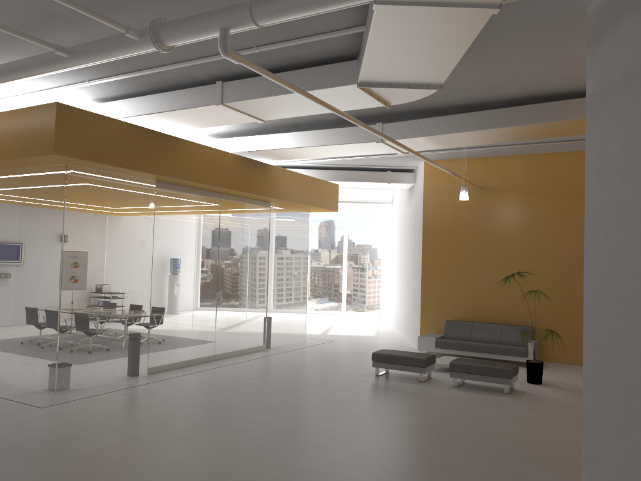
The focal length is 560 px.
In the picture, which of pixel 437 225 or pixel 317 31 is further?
pixel 437 225

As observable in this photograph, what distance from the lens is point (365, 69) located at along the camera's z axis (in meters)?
6.09

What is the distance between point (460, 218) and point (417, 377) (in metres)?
4.56

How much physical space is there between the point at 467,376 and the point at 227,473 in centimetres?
504

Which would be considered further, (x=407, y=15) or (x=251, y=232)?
(x=251, y=232)

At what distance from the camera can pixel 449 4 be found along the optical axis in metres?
4.51

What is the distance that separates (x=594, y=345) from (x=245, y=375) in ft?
19.9

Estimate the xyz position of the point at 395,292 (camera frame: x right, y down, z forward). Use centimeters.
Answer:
(237, 162, 1741)

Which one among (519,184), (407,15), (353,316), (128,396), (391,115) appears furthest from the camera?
(353,316)

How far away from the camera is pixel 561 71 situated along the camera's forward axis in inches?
278

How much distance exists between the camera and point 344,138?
9549 mm

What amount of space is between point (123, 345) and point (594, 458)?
6.85 metres

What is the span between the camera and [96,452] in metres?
5.59

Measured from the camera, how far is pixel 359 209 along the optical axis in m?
21.5

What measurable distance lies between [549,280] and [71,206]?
9432 millimetres

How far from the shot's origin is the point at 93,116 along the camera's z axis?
7791 mm

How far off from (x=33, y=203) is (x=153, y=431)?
4115mm

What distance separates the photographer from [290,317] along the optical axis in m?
13.2

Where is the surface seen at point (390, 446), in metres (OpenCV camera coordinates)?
(0.77, 2.25, 6.04)

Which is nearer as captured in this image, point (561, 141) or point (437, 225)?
point (561, 141)

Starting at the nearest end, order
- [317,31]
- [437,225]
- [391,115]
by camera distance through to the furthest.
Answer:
[317,31] < [391,115] < [437,225]

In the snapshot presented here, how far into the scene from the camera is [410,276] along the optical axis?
14752 mm

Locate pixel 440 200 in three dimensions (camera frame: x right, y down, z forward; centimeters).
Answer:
(284, -96, 1316)
